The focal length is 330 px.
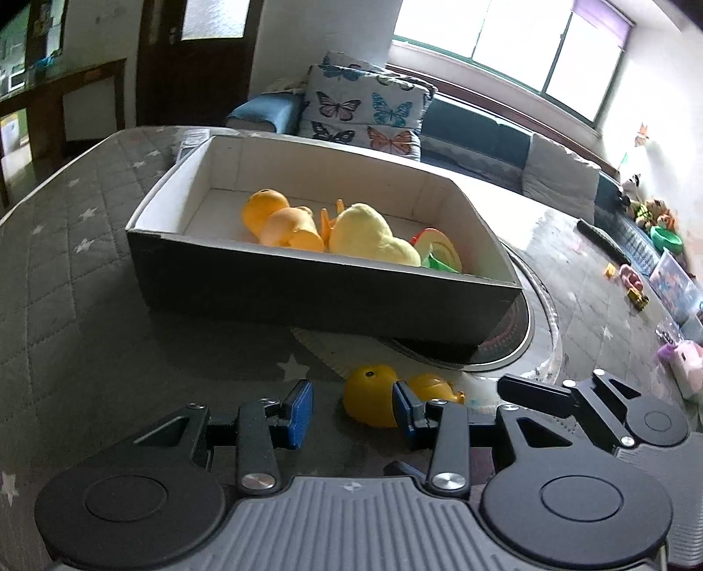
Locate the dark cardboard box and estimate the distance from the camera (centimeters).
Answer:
(308, 290), 20.5 centimeters

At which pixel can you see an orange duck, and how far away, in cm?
[277,218], 23.8 cm

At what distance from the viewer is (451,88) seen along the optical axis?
5.915ft

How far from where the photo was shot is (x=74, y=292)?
8.07 inches

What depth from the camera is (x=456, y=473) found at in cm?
6.5

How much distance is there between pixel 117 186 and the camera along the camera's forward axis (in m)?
0.326

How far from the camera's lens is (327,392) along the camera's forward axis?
0.208 metres

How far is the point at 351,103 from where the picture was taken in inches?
52.89

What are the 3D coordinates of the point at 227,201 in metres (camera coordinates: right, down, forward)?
(-0.136, -0.117, 0.322)

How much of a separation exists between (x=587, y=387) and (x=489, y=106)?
7.805 ft

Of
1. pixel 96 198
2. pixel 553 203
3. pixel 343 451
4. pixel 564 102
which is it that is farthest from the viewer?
pixel 564 102

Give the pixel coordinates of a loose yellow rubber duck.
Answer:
[369,395]

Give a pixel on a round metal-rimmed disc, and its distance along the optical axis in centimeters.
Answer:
(527, 325), 31.0 centimeters

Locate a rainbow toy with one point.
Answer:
(440,251)

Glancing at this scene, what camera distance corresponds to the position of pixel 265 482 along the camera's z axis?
0.206 ft

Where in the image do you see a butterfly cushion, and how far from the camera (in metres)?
(365, 110), 1.360 metres

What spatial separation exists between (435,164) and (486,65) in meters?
1.367

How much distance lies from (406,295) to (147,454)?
0.180 m

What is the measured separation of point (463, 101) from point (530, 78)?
3.066 ft

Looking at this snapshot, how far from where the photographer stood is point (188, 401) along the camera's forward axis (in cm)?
17.8

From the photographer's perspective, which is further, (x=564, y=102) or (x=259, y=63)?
(x=564, y=102)

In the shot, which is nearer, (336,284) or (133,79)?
(336,284)

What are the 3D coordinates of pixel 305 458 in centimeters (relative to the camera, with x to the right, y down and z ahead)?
(-2.8, 8.5, 17.4)
